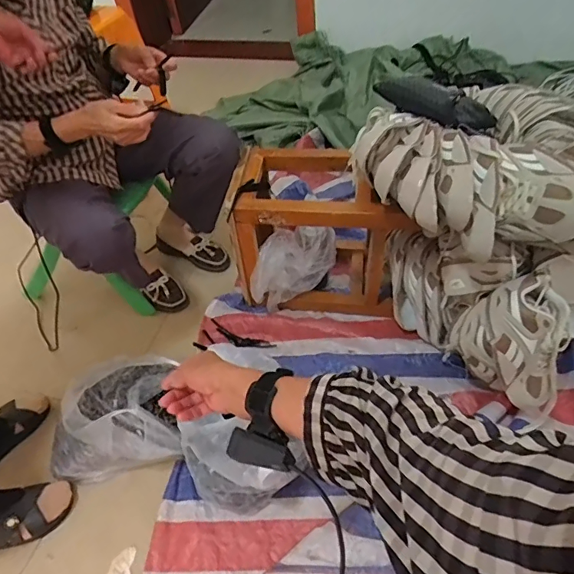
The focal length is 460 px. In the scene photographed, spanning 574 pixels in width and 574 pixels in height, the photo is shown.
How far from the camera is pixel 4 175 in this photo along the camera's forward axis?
0.880 meters

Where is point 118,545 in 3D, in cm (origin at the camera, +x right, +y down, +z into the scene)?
(-29.7, 45.7, 81.8)

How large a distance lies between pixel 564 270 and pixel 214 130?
714mm

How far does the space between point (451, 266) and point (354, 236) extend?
392mm

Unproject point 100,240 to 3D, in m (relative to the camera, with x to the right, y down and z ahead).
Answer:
(-0.324, -0.081, 0.807)

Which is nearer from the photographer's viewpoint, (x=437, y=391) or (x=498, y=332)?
(x=498, y=332)

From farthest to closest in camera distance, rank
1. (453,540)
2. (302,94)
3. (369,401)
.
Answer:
(302,94) → (369,401) → (453,540)

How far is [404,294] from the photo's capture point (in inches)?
41.07

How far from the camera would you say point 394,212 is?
86.1 centimetres

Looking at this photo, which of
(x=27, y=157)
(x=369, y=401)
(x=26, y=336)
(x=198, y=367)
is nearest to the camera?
(x=369, y=401)

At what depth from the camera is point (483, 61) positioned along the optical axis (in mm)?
1706

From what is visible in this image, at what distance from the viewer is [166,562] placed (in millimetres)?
791

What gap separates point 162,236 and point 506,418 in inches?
37.19

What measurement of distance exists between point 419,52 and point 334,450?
1.824 metres

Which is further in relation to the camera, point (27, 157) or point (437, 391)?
point (437, 391)

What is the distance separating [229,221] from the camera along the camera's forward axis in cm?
95.8

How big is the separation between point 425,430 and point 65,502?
790 mm

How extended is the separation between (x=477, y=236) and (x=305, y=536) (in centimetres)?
57.3

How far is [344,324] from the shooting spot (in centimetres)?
106.8

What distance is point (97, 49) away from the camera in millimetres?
1076

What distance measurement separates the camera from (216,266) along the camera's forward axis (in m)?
1.250

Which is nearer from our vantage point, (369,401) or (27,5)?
(369,401)

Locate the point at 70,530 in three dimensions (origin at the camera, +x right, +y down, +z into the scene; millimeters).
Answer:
(-395, 446, 849)
